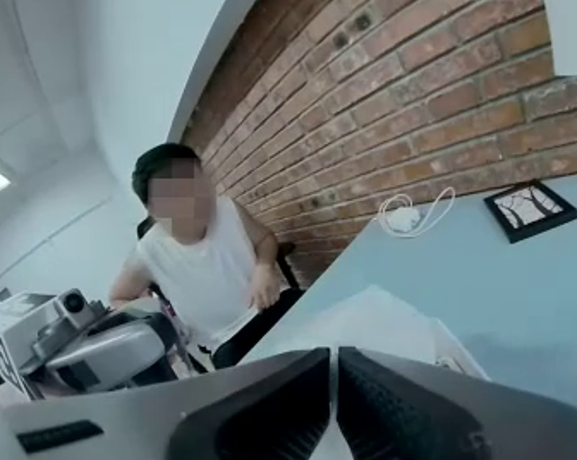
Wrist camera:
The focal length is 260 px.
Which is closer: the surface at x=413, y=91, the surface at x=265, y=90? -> Looks like the surface at x=413, y=91.
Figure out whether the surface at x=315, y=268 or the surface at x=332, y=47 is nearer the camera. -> The surface at x=332, y=47, I think.
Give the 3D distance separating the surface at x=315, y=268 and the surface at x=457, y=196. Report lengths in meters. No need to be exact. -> My estimate is 0.76 m.
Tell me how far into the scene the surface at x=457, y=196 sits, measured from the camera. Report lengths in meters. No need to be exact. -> It's 0.50 m away.
